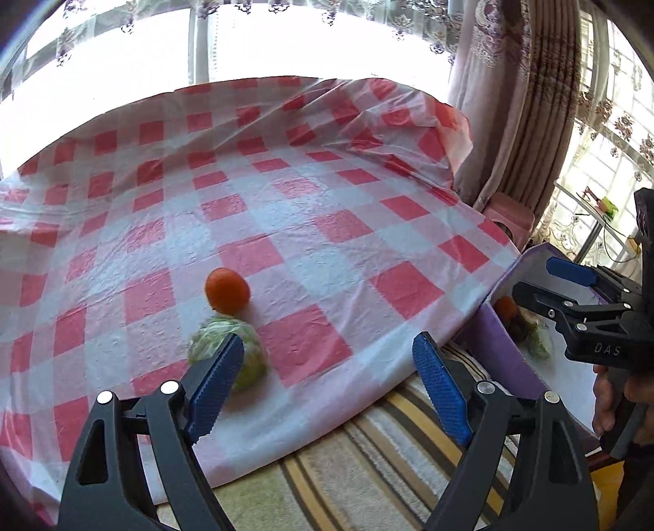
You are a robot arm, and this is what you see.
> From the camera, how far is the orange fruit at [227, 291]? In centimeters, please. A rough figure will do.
Roughly 17 cm
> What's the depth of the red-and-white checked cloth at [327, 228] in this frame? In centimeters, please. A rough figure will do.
Roughly 29 cm
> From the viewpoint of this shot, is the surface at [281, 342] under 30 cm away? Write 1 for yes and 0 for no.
1
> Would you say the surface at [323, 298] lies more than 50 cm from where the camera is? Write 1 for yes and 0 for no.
0
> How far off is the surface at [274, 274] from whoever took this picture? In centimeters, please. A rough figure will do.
Roughly 23 cm
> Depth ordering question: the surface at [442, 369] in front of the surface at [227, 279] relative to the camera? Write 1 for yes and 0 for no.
1
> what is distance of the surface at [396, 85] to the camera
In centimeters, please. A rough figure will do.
Roughly 37 cm
